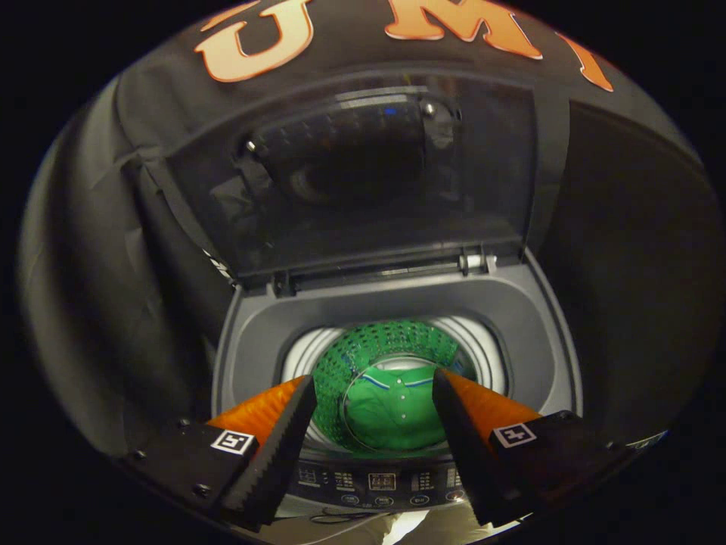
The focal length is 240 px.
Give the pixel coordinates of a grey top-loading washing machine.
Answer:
(532, 318)

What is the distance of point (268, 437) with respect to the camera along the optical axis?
72 mm

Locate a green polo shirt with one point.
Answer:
[389, 405]

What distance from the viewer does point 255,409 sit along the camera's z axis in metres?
0.09

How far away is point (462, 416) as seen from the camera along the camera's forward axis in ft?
0.28

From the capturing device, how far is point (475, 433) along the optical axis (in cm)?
7.0

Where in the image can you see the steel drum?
[472, 348]

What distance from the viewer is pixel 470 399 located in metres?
0.10
